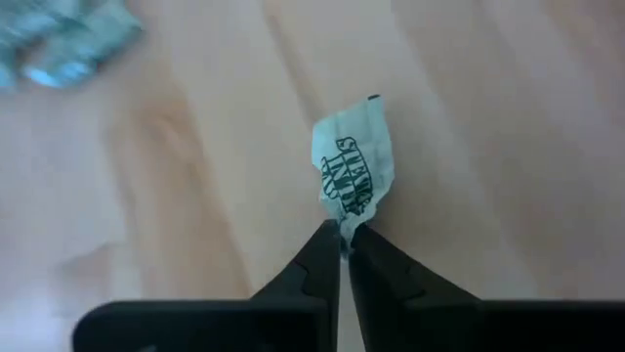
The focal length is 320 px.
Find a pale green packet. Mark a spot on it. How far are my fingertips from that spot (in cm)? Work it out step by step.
Where the fingertips would meet: pixel (344, 234), depth ≈ 11.0 cm
Pale green packet: pixel (353, 150), depth ≈ 10.6 cm
Ahead = object depth - fingertip depth = 10.6 - 11.0 = -0.4 cm
Right of the fingertips ≈ 0.3 cm
Down from the fingertips ≈ -2.9 cm
Straight-line distance = sqrt(ahead^2 + right^2 + down^2) = sqrt((-0.4)^2 + 0.3^2 + (-2.9)^2) = 2.9 cm
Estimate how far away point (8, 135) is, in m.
0.15
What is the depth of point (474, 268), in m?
0.10
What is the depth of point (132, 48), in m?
0.14
